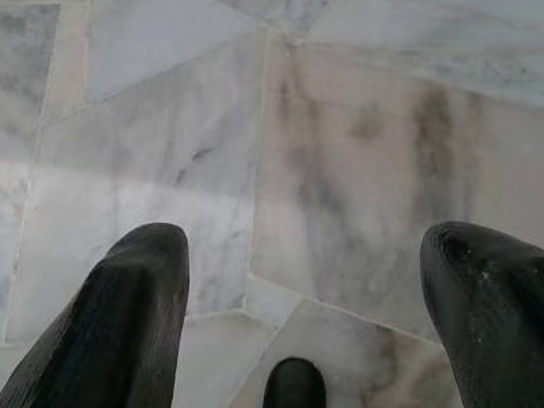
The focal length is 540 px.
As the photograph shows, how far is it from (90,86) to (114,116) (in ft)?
0.207

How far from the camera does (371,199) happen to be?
2.249 feet

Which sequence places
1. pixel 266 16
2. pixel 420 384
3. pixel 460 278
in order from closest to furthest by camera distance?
pixel 460 278 → pixel 420 384 → pixel 266 16

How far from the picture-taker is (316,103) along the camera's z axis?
71.6 cm

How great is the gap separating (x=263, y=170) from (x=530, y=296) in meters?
0.638

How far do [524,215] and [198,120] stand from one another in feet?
1.383

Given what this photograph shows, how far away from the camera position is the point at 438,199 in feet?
2.227

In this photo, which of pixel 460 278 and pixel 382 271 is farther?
pixel 382 271

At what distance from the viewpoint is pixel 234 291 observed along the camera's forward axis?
675 millimetres

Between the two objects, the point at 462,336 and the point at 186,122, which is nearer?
the point at 462,336

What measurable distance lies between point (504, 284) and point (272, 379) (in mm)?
601

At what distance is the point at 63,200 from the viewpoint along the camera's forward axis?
72.1cm

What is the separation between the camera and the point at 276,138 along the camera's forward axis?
71.1cm

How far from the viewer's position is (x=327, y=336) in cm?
65.7

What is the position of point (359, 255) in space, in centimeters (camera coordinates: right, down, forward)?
(10.6, 6.3, 67.3)

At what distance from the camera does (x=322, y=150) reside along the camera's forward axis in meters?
0.703

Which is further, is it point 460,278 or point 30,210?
point 30,210

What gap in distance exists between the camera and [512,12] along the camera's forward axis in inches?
28.47

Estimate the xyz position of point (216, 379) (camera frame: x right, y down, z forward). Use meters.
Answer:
(-0.067, 0.214, 0.656)

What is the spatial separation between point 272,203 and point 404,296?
19.5cm

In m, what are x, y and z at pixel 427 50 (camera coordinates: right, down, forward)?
(0.200, -0.199, 0.720)

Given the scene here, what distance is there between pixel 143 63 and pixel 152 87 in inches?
1.62

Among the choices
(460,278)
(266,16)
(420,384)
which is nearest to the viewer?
(460,278)
